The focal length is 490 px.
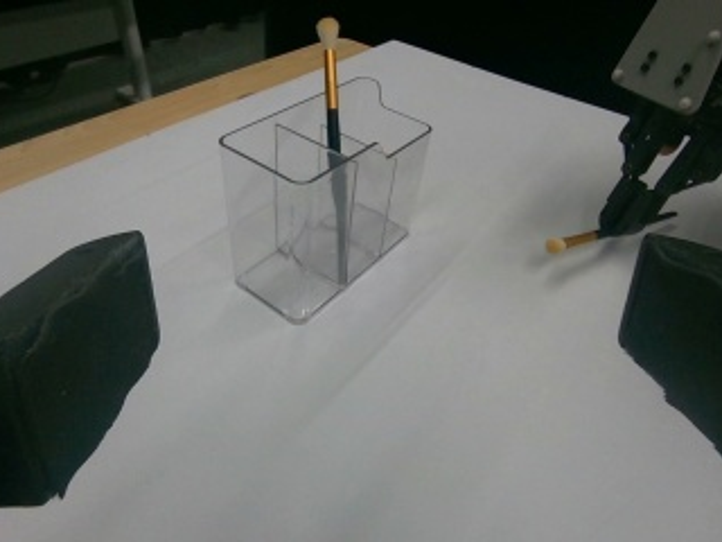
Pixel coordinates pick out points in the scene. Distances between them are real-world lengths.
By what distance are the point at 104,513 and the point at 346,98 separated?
0.266 meters

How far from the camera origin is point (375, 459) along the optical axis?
23.9cm

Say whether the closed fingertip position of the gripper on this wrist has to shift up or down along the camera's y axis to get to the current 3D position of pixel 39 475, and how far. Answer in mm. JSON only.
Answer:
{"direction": "down", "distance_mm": 31}

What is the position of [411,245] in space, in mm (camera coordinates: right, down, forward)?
(37, -19, 365)

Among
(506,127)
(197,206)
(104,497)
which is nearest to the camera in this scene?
(104,497)

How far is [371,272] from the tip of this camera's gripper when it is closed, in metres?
0.231

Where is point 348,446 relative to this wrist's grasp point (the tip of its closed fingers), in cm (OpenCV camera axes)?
(-0.9, 9.1, 13.5)

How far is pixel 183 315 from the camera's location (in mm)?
295

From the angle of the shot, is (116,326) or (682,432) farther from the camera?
(682,432)

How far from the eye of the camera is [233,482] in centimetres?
22.4

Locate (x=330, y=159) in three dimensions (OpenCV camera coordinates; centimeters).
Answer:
(-1.7, -6.0, 26.5)

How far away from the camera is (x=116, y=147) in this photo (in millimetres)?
425

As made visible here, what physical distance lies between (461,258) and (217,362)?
0.186m

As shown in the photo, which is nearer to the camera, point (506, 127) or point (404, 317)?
point (404, 317)

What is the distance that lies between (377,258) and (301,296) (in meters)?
0.078

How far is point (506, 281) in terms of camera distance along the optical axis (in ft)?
1.133

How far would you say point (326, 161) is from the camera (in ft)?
0.880

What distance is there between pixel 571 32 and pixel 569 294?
0.885 metres

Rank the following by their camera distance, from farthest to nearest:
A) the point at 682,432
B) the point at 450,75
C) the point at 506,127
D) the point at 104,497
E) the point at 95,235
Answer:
the point at 450,75, the point at 506,127, the point at 95,235, the point at 682,432, the point at 104,497

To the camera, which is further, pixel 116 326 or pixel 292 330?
pixel 292 330

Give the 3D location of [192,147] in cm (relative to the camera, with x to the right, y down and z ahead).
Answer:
(-15.1, -11.1, 43.8)

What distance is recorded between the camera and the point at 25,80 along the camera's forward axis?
191.0 centimetres

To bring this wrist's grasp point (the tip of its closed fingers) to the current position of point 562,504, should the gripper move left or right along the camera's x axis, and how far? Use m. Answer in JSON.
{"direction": "right", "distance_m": 0.092}

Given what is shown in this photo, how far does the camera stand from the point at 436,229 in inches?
15.04

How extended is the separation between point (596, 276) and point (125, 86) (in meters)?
2.114

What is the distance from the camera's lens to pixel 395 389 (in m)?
0.270

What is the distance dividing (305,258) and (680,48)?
24.7 centimetres
